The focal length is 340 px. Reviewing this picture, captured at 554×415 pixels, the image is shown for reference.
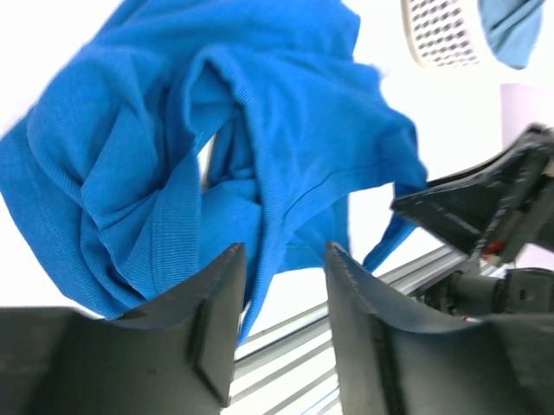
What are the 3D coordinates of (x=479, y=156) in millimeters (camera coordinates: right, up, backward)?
(345, 89, -583)

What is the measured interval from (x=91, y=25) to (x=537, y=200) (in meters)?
0.301

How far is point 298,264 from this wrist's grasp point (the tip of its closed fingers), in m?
0.133

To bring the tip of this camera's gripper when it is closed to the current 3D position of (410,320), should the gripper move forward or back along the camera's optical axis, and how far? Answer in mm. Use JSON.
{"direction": "back", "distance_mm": 82}

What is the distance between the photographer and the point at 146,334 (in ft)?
0.147

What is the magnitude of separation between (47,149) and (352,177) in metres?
0.256

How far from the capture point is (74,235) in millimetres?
175

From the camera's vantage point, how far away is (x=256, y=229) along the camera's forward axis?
233mm

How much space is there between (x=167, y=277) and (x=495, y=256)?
23.2cm

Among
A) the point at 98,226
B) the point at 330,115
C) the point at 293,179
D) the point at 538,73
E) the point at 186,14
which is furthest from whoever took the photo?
the point at 538,73

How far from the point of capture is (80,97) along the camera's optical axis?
0.540ft

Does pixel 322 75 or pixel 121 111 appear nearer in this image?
pixel 121 111

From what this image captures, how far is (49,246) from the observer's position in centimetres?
17.2

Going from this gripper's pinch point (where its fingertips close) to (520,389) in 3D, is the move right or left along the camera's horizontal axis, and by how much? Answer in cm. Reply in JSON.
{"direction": "right", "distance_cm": 2.0}

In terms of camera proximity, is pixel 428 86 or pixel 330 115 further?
pixel 428 86

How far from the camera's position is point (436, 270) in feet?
1.557

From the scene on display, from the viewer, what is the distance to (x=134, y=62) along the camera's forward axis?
17.8 centimetres

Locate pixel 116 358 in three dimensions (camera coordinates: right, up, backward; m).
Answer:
(-0.021, -0.019, -0.043)

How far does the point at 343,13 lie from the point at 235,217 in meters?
0.199

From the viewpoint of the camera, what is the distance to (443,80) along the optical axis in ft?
1.600

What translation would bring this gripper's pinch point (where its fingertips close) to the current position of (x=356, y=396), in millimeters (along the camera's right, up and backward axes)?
(16, -24, 72)

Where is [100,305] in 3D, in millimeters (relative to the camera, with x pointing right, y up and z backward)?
(-100, -54, -185)

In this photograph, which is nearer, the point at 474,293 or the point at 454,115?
the point at 474,293

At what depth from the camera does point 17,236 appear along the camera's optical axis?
174 millimetres

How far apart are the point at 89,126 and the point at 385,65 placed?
312mm

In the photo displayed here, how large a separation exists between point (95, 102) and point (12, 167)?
5.0 centimetres

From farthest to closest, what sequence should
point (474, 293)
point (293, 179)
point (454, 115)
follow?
1. point (454, 115)
2. point (474, 293)
3. point (293, 179)
